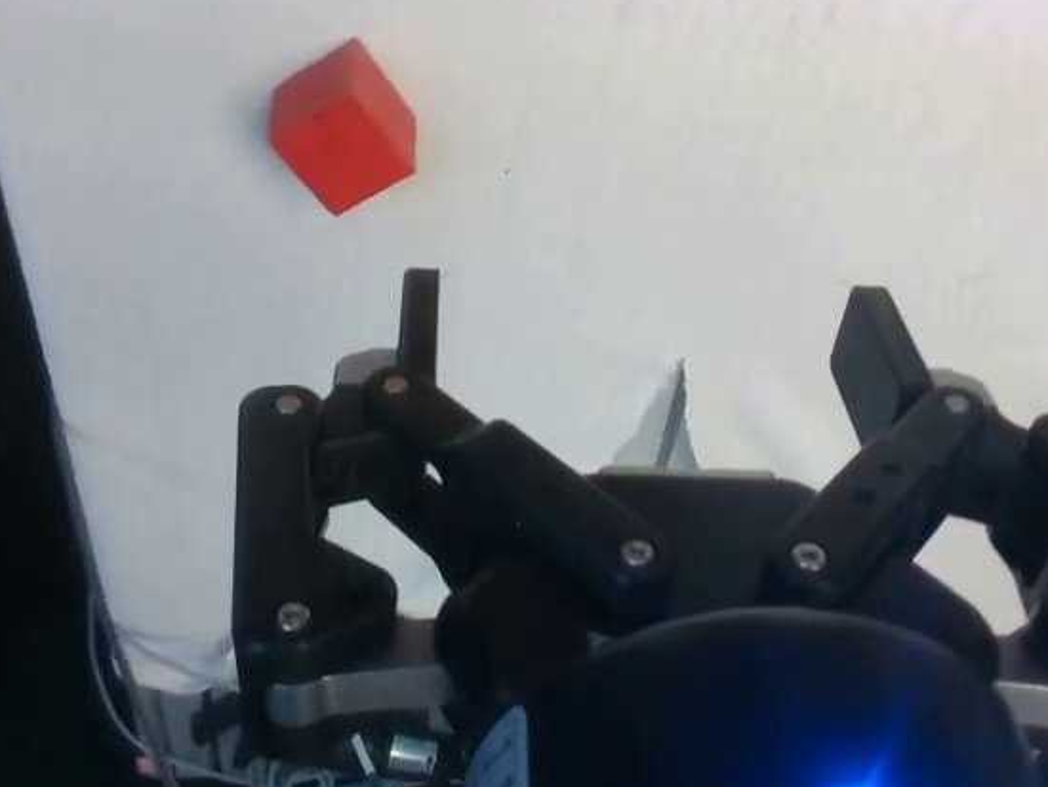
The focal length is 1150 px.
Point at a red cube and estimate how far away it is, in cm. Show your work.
Position in the image: (340, 130)
Opposite edges: (300, 72), (384, 188)
Apparent size = sqrt((384 - 300)^2 + (188 - 72)^2) = 143 px
Real size ≈ 6.7 cm
Distance = focal length * real size / apparent size = 1150 * 6.7 / 143 = 53.9 cm
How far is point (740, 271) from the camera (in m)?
0.652
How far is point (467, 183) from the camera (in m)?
0.604
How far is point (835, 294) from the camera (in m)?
0.667
